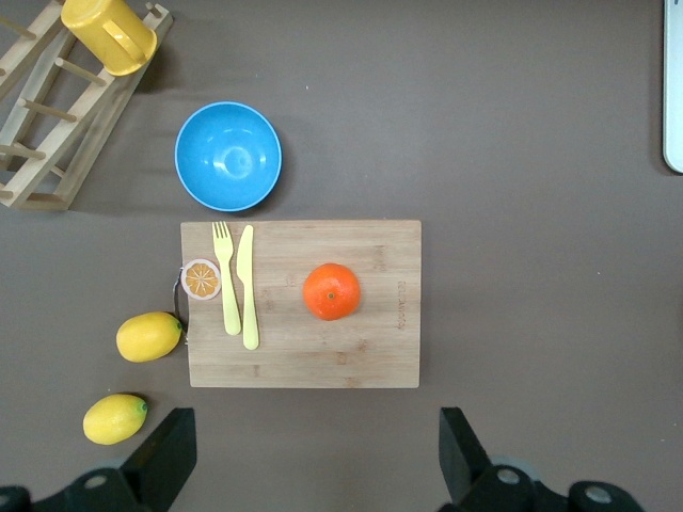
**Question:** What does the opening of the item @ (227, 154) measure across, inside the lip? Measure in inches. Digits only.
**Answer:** 4.8

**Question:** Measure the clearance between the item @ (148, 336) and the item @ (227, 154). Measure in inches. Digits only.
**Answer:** 6.2

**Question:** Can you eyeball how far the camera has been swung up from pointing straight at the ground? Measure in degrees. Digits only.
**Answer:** 6

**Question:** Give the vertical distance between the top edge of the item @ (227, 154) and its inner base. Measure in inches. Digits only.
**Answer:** 1.7

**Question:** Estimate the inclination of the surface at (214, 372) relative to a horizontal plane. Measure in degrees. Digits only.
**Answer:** 2

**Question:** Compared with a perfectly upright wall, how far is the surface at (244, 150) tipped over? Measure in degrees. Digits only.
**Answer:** 81

